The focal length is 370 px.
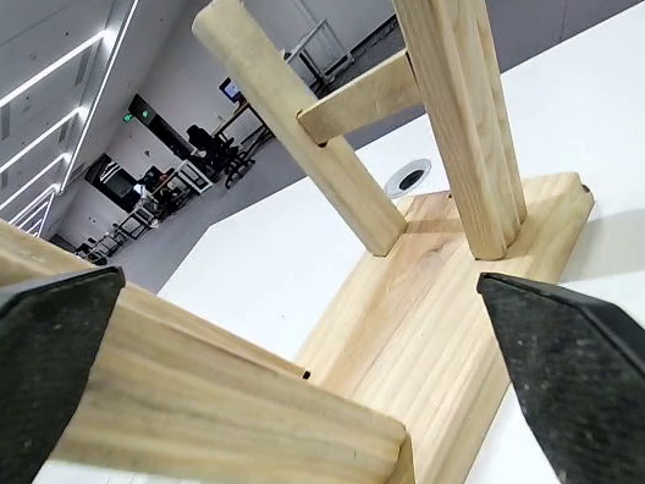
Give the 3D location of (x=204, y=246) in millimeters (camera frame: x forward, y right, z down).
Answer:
(873, -283, 11)

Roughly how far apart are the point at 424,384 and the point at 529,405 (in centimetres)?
11.6

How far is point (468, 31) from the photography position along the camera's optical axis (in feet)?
0.52

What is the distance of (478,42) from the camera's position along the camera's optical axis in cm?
16.4

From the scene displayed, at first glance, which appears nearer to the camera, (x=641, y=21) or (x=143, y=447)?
(x=143, y=447)

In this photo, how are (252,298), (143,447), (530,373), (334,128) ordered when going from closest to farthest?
(530,373) → (143,447) → (334,128) → (252,298)

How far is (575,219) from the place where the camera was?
207mm

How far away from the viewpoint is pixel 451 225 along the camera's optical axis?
0.877ft

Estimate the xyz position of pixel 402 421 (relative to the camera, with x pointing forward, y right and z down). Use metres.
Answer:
(0.183, 0.039, 0.089)

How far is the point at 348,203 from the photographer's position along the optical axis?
10.77 inches

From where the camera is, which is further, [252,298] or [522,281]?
[252,298]

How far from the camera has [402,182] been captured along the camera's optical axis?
15.89 inches

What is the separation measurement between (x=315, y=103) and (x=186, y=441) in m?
0.22

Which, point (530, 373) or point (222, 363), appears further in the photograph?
point (222, 363)

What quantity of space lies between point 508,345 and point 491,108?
0.430 feet

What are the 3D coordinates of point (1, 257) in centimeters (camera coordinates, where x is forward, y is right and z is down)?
(8.3, -7.5, 0.4)

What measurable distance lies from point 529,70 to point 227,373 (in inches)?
16.22

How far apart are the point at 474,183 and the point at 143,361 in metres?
0.17

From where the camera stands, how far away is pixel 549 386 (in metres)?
0.07

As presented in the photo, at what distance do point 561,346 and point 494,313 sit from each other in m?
0.02

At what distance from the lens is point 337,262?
38.1 cm

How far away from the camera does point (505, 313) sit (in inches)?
3.43

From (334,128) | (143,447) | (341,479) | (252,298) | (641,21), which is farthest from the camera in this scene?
(252,298)
